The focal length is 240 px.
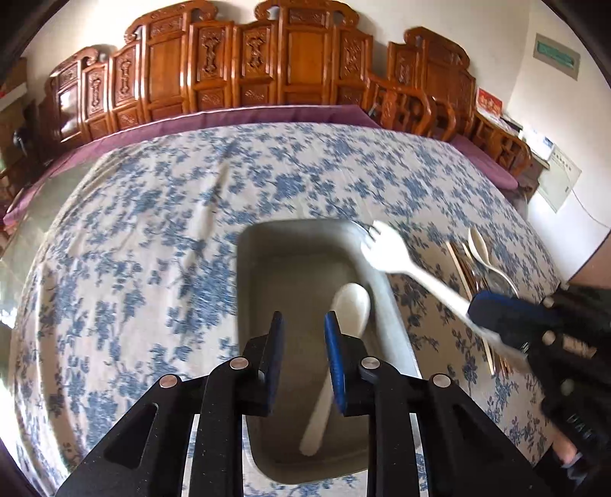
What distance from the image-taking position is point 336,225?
0.225 meters

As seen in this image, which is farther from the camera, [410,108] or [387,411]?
[410,108]

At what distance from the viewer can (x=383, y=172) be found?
39.9 cm

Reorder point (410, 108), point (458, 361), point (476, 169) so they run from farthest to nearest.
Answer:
1. point (410, 108)
2. point (476, 169)
3. point (458, 361)

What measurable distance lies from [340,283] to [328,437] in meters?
0.150

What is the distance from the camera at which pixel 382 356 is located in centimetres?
19.2

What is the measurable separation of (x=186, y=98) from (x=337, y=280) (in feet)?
3.896

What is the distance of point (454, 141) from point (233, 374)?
1.360 meters

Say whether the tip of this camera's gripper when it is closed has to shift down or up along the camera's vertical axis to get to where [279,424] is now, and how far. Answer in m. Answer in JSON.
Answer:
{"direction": "down", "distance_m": 0.097}

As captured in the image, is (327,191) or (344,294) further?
(327,191)

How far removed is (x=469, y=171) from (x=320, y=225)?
21.95 inches

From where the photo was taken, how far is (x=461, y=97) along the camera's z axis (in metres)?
0.992

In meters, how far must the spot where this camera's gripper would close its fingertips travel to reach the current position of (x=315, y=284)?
0.108

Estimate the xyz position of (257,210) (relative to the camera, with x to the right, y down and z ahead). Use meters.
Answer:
(-0.062, -0.066, 0.302)

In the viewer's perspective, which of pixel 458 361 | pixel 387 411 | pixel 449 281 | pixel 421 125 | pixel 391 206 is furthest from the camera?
pixel 421 125

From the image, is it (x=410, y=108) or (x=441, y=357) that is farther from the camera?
(x=410, y=108)

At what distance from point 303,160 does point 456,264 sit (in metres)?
0.306

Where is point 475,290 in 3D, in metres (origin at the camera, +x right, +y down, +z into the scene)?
(0.229, 0.040, 0.253)

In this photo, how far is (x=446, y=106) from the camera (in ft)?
2.046

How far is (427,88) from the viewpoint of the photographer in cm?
97.0

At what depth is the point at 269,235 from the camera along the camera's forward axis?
0.221 metres

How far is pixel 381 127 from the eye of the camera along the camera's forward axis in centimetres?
90.8

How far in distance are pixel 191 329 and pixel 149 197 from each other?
9.58 inches

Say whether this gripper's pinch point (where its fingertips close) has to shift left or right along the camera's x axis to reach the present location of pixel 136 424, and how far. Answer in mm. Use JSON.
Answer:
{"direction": "left", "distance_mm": 51}

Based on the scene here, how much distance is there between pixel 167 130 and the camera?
74.8 cm

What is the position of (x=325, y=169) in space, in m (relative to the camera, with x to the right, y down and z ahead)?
(0.036, -0.157, 0.383)

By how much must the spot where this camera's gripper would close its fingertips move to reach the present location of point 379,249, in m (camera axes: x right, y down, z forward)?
(0.046, -0.042, 0.009)
